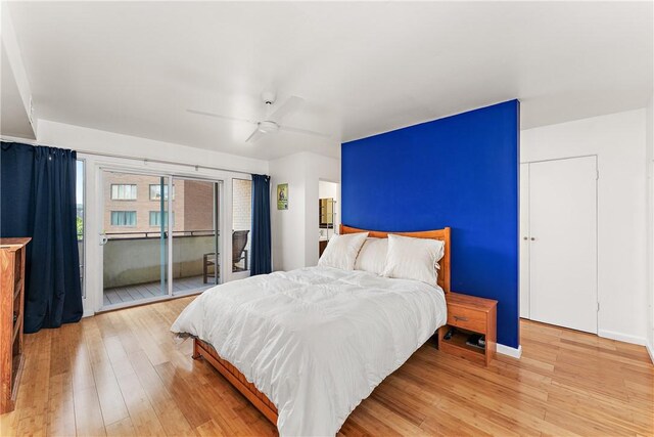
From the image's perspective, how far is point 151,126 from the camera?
3496 millimetres

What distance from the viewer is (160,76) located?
2.28m

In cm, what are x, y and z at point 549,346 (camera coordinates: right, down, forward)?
(222, 128, 280)

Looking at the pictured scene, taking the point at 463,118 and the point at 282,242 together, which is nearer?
the point at 463,118

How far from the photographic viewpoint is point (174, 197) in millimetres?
4449

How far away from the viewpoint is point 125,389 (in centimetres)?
206

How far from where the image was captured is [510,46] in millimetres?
1862

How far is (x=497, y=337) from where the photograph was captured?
2732 mm

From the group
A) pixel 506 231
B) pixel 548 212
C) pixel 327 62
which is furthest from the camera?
pixel 548 212

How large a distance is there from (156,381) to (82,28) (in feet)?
8.07

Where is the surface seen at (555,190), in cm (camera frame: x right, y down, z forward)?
(271, -33, 332)

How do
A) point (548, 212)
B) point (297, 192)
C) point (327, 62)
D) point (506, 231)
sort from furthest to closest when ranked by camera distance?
1. point (297, 192)
2. point (548, 212)
3. point (506, 231)
4. point (327, 62)

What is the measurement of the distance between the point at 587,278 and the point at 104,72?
509 centimetres

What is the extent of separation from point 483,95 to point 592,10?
3.48 ft

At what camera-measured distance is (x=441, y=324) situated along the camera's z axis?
2537mm

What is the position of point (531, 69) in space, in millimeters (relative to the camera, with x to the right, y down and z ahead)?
(1557, -1134, 2127)

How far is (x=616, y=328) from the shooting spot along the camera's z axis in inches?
116

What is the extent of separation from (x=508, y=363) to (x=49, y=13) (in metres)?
4.11

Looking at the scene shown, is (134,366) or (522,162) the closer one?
(134,366)

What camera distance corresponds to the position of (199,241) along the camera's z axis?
15.9ft

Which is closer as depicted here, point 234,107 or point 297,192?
point 234,107

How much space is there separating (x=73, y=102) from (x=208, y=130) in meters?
1.31

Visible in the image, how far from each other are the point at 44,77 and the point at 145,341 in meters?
2.51
